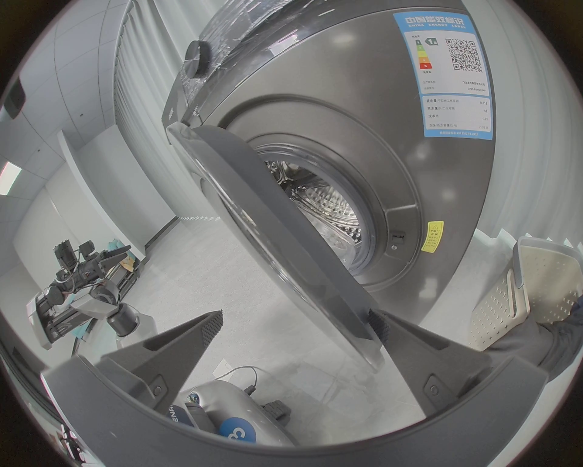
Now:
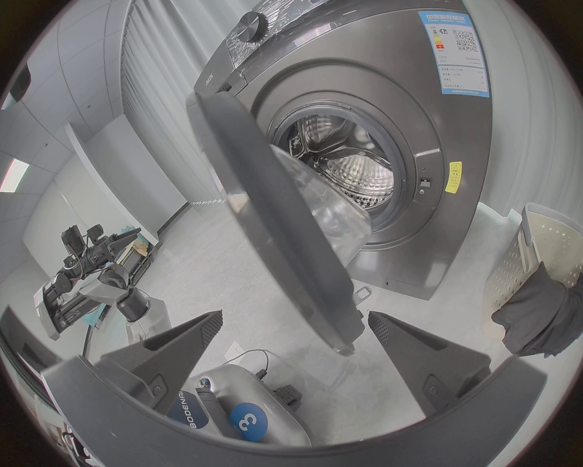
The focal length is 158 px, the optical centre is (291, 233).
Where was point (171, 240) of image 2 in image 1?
[158, 256]
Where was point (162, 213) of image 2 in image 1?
[150, 227]
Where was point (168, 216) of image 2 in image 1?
[156, 231]
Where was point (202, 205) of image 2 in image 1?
[190, 220]
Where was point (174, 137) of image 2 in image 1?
[162, 152]
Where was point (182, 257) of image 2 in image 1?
[167, 276]
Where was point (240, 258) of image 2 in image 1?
[223, 281]
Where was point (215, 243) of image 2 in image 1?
[200, 263]
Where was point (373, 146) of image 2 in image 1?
hidden
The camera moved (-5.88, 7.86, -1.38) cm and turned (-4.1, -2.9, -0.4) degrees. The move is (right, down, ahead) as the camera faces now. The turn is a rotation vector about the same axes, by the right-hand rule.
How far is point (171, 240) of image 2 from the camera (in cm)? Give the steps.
Same point in image 1: (158, 256)
Lens distortion: too large to triangulate
Depth: about 210.6 cm
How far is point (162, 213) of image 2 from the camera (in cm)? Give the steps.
Same point in image 1: (150, 227)
Lens distortion: too large to triangulate
Depth: about 268.8 cm
